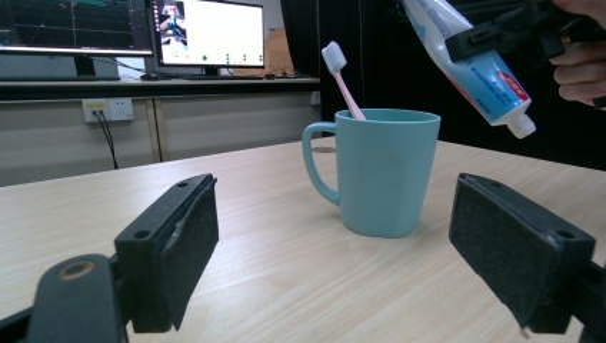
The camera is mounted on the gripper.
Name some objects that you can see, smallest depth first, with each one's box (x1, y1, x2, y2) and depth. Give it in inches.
blue mug: [302, 109, 440, 237], 9.4 in
pink toothbrush: [322, 41, 366, 120], 11.5 in
white power outlet: [81, 99, 110, 123], 47.4 in
white power outlet: [107, 99, 134, 121], 49.4 in
computer monitor: [0, 0, 153, 76], 54.9 in
computer monitor: [152, 0, 264, 73], 65.0 in
brown cardboard box: [232, 27, 294, 76], 90.4 in

